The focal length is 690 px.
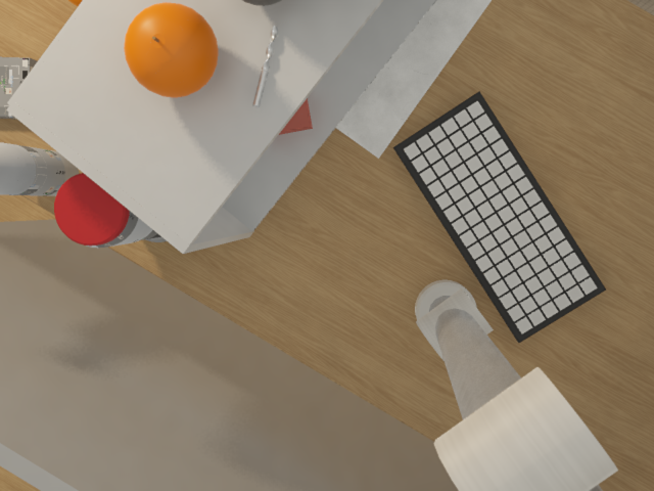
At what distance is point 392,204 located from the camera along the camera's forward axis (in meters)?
0.902

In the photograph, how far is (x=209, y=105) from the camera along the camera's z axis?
60.6 cm

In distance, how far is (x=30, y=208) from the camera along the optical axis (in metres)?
1.852

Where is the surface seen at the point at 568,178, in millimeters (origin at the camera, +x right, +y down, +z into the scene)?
(311, -86, 882)

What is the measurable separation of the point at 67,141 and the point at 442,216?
46.7 centimetres

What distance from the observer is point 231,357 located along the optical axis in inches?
50.69

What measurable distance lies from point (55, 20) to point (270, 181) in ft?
1.182

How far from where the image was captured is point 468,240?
34.65 inches

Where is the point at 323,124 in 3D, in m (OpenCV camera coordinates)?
(-0.004, -0.157, 0.892)

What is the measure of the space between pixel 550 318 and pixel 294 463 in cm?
41.9

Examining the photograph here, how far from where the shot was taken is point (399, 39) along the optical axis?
2.881ft

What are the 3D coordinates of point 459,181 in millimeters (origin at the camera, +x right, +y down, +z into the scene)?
(170, -82, 880)

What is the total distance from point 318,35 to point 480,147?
348mm

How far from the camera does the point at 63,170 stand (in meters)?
0.891

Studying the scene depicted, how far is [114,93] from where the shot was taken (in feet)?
2.009

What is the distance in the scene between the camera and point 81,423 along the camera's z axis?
2.591 feet

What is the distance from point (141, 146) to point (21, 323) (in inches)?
18.15

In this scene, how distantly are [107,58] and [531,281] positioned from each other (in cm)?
56.8
